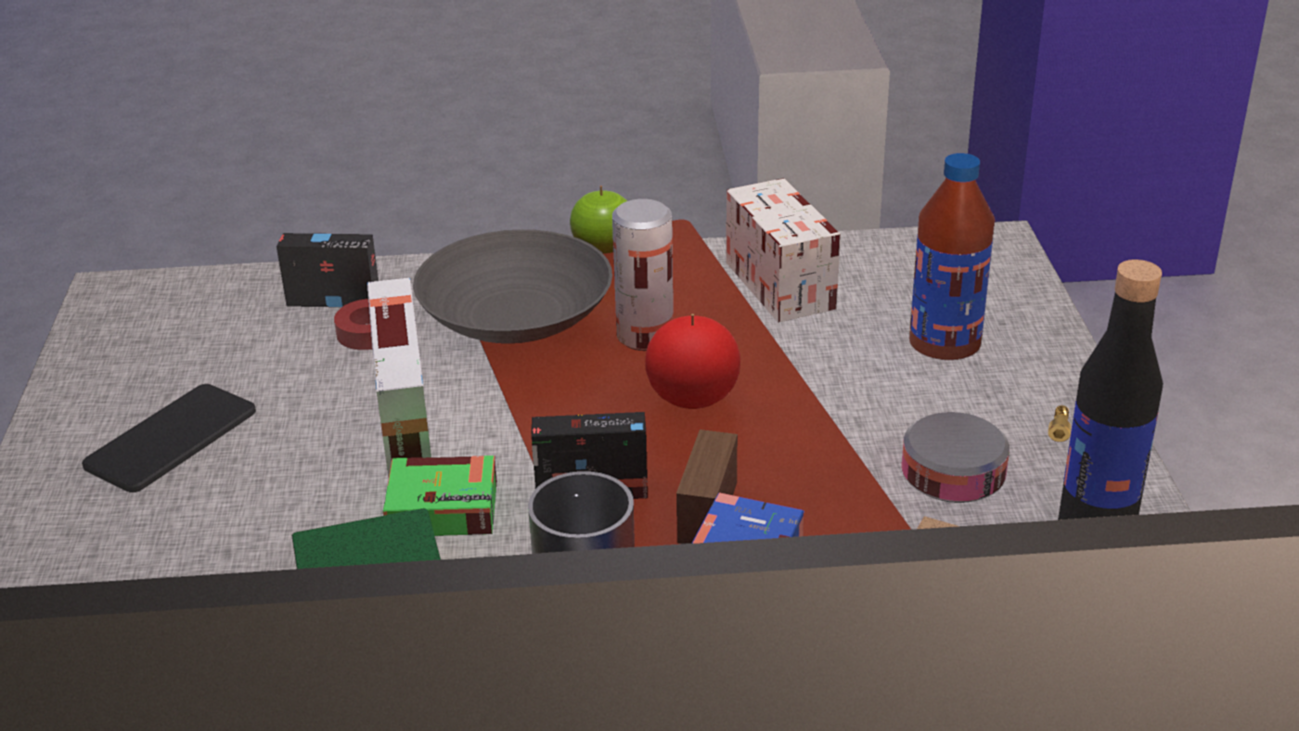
| spatial distance the can @ column 642, row 270 to the bottle @ column 1116, row 405 | 0.45 metres |
| spatial distance the box @ column 326, row 268 to the surface at column 508, row 211 | 2.00 metres |
| spatial distance the surface at column 521, row 223 to the bowl @ column 512, row 285 | 1.92 metres |
| spatial distance the surface at column 437, row 330 to the surface at column 1219, row 436 | 1.74 metres |
| spatial distance the surface at column 1163, row 392 to the surface at column 967, row 469 | 1.76 metres |
| the surface at column 437, row 330 depth estimate | 1.53 metres |
| the can @ column 642, row 270 vs the surface at column 508, row 211 nearer camera | The can @ column 642, row 270 |
